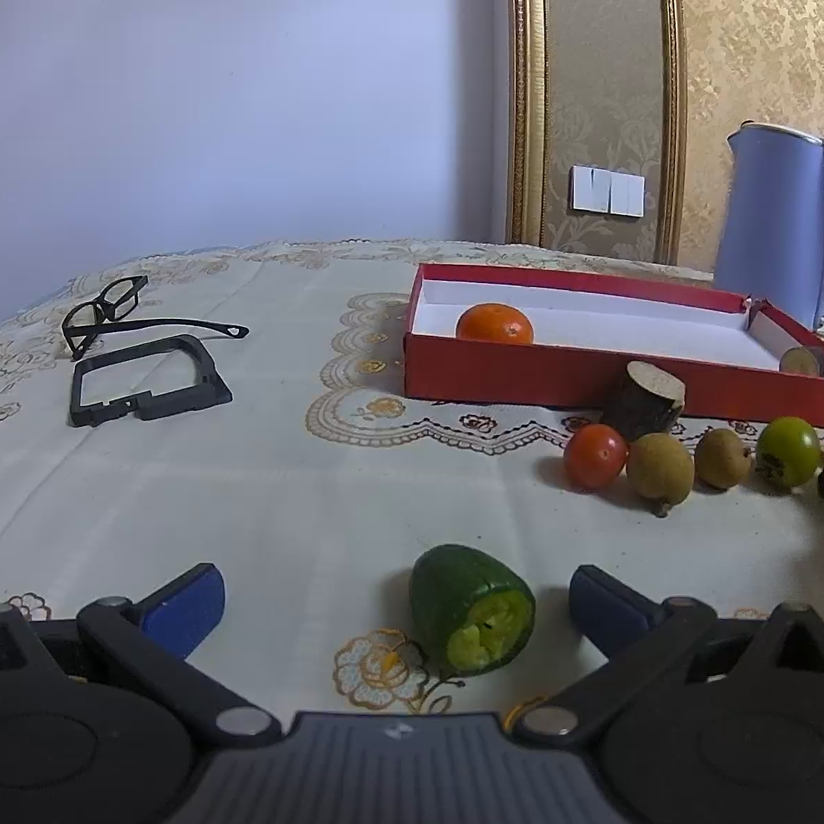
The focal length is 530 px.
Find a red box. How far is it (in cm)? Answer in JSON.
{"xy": [718, 341], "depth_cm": 36.4}
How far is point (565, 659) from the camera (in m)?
0.13
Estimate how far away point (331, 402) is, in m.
0.26
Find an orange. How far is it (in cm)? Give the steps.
Location: (488, 322)
Endpoints: (459, 319), (531, 325)
Apparent size = √((531 - 459)² + (325 - 319)²) = 72 px
Actual size ≈ 4.1 cm
Depth = focal length × actual size / apparent size = 530 × 4.1 / 72 = 30.2 cm
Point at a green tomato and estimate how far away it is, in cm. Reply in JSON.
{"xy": [789, 452], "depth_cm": 18.4}
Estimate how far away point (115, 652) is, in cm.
7.3
